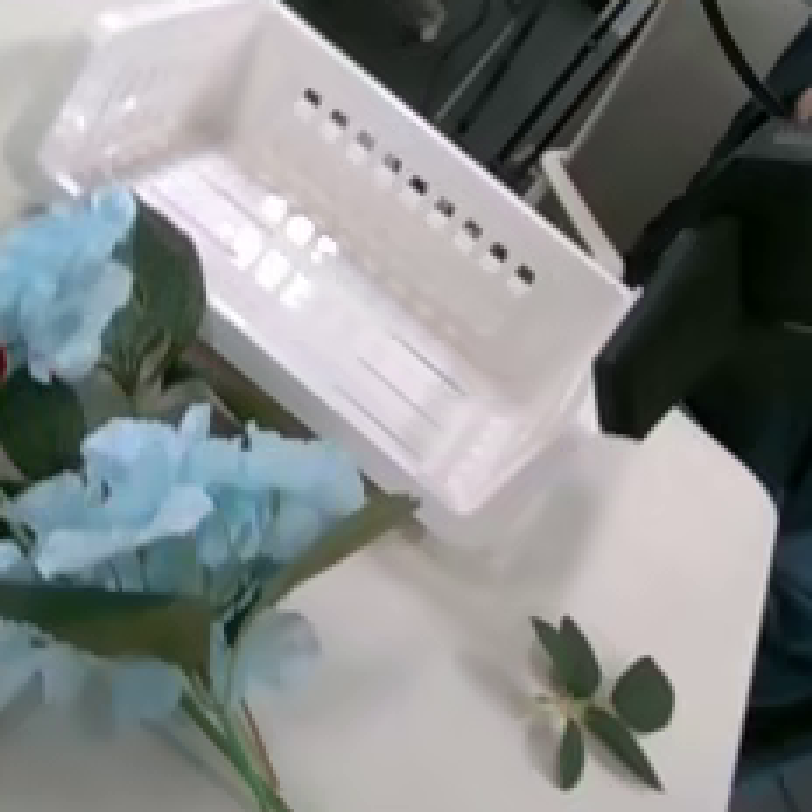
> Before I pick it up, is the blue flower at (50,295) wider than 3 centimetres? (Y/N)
Y
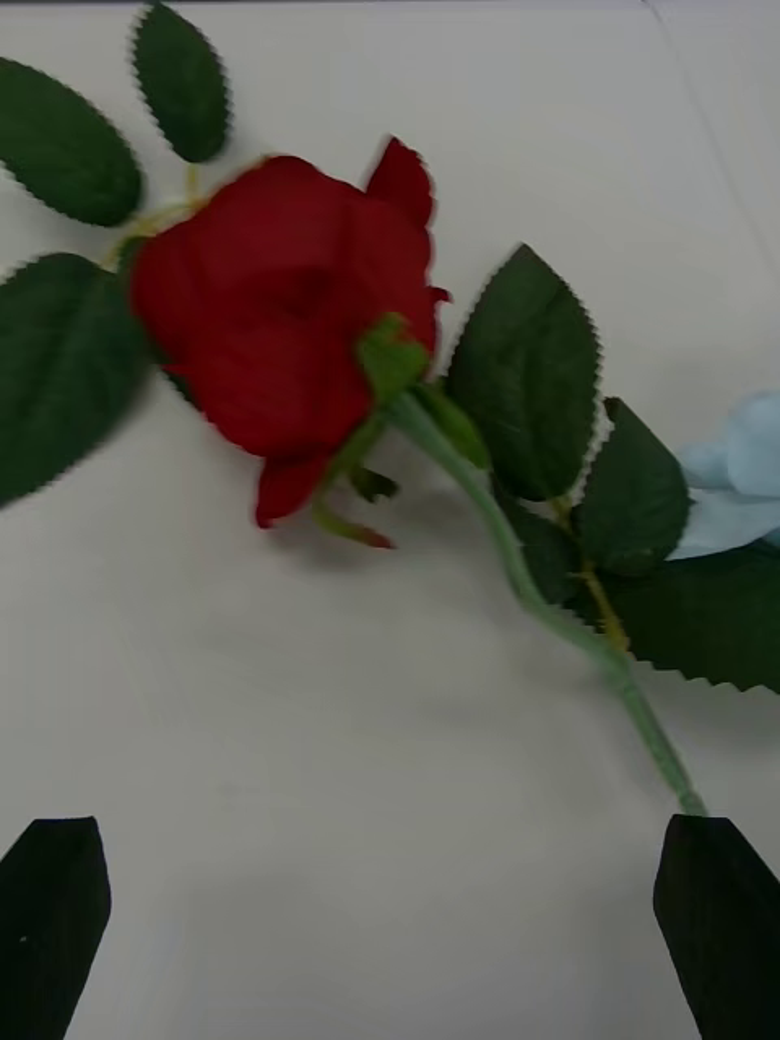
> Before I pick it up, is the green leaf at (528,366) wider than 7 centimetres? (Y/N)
N
